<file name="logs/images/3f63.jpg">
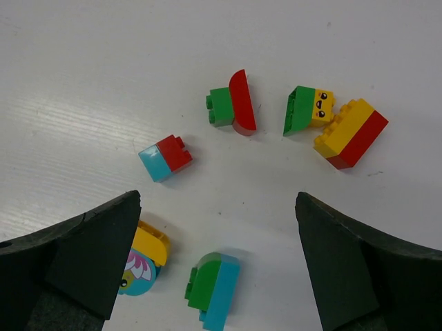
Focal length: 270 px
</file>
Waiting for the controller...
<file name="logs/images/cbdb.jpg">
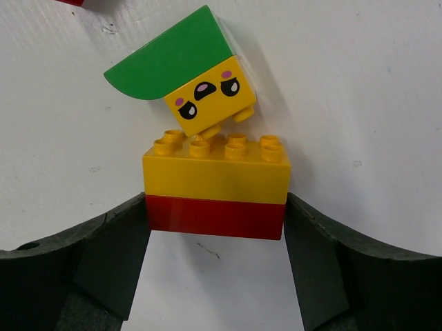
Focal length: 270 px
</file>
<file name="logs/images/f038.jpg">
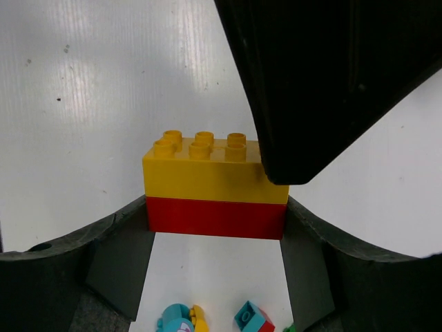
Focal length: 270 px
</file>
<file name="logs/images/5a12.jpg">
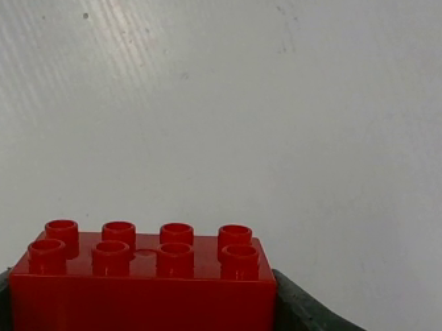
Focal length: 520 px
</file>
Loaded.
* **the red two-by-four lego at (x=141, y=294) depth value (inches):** 4.7
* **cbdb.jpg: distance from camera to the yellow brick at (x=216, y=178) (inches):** 4.6
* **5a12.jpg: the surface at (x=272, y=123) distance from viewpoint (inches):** 12.2
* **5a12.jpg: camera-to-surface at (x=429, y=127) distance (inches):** 13.0
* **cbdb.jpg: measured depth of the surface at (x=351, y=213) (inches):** 6.0
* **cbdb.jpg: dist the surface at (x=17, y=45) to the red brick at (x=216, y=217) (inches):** 5.1
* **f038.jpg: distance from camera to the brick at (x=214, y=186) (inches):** 4.7
